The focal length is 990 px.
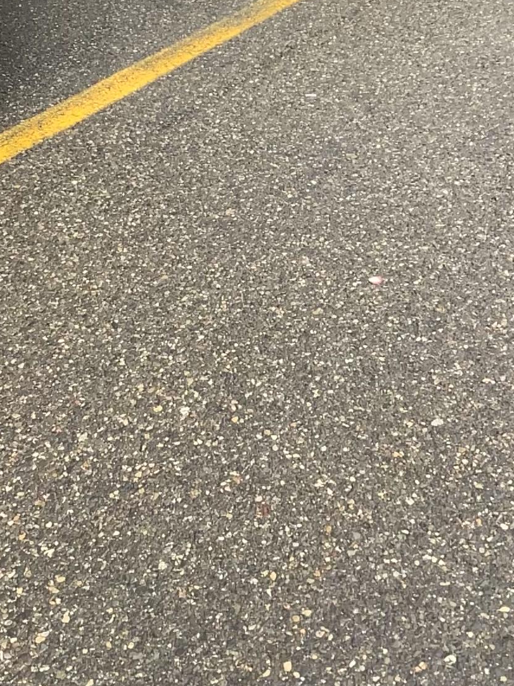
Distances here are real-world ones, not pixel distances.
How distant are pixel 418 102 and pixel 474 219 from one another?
0.73 meters

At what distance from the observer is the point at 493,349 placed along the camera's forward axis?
2258 mm

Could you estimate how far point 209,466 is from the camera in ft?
6.52

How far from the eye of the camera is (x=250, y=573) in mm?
1787

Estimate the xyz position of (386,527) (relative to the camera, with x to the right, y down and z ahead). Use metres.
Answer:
(0.24, 0.34, 1.87)

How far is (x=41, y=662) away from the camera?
5.42 ft

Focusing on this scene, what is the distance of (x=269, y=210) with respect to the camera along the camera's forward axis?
2.74m

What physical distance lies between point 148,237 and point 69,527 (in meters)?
0.98

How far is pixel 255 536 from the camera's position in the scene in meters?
1.85

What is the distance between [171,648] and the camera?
167 centimetres

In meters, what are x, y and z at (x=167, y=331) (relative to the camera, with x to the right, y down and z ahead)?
(-0.21, -0.03, 2.32)

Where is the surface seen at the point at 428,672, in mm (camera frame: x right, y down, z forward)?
(271, 518, 1634)

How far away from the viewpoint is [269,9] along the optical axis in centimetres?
391

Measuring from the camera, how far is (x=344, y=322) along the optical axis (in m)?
2.35

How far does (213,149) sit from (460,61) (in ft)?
3.58
